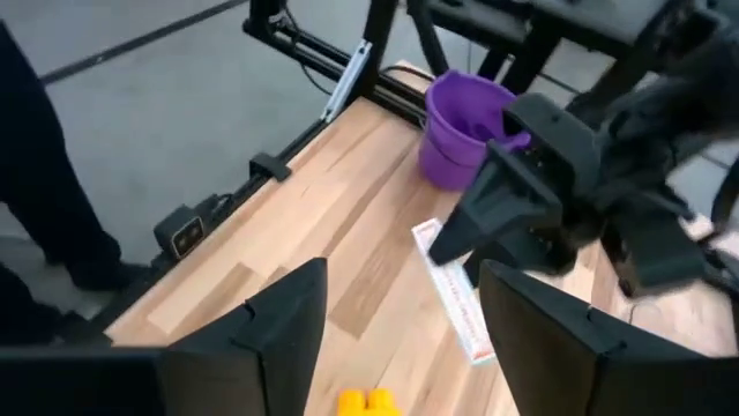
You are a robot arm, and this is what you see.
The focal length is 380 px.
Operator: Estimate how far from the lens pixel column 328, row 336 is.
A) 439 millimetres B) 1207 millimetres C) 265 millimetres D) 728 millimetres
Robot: A
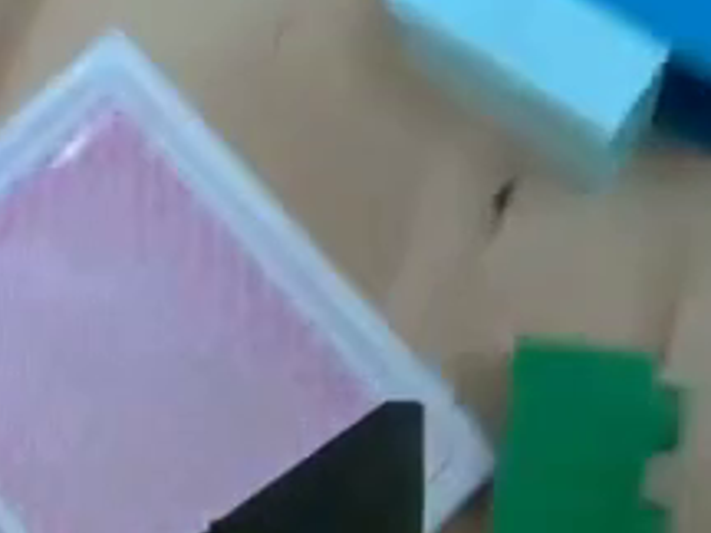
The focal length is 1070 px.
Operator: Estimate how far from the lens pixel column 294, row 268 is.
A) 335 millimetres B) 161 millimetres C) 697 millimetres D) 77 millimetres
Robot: B
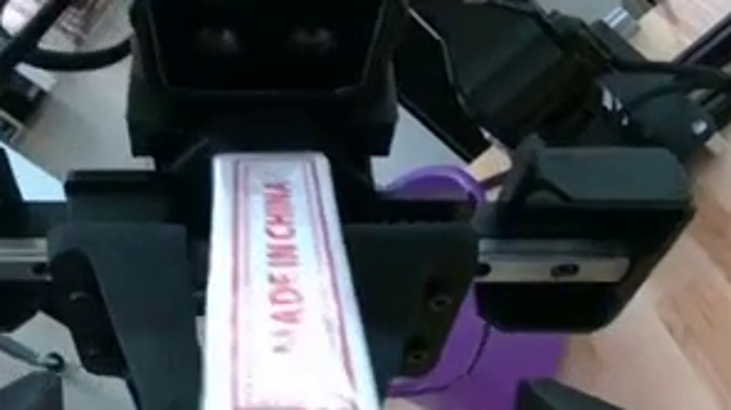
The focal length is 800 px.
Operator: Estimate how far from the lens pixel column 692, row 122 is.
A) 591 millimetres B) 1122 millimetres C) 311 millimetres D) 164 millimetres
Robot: A
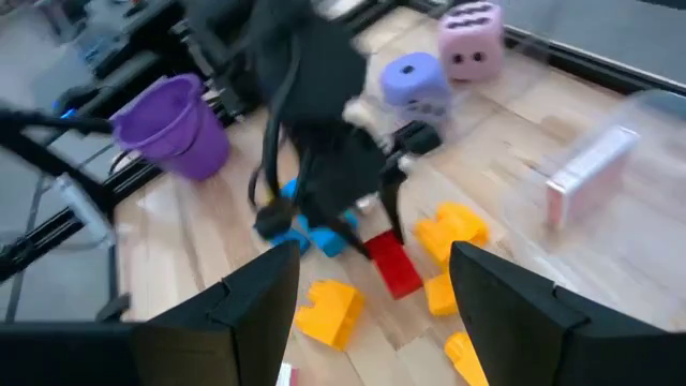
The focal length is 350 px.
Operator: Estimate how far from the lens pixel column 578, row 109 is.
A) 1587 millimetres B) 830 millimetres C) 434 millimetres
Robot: C
